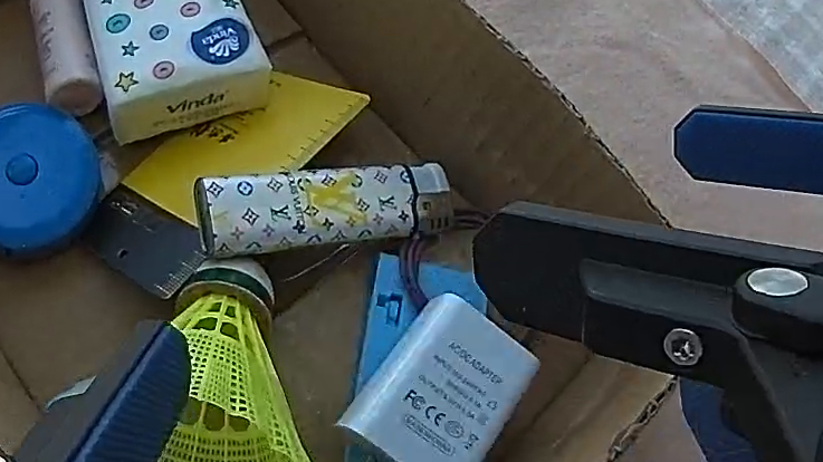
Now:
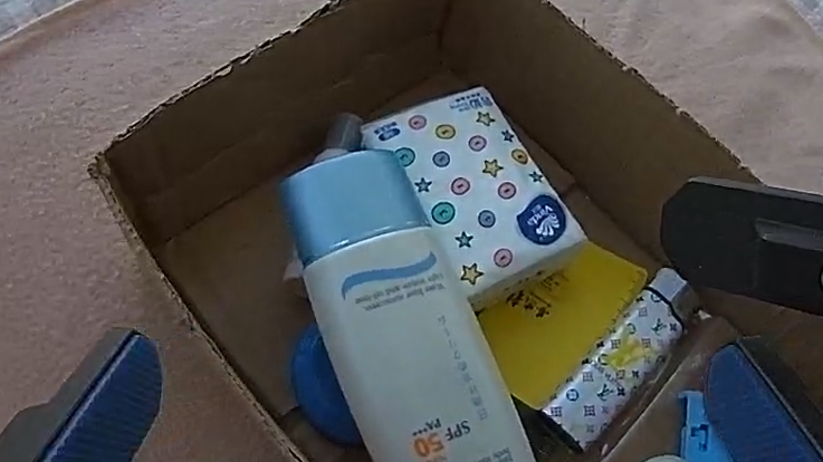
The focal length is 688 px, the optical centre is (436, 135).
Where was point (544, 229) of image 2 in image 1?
[219, 49]
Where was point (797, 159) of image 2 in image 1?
[593, 47]
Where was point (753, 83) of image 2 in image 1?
out of view
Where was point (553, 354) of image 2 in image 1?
hidden
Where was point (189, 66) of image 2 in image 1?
out of view
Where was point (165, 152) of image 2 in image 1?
out of view
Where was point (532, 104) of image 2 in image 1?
out of view
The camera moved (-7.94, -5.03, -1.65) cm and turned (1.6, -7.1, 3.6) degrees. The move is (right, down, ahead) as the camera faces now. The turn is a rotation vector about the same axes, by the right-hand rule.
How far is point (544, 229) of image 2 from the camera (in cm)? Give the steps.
Same point in image 1: (219, 49)
Lens distortion: too large to triangulate
Depth by eye ~ 23.3 cm
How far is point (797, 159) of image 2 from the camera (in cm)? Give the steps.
Same point in image 1: (593, 47)
Lens distortion: too large to triangulate
Depth by eye ~ 32.2 cm
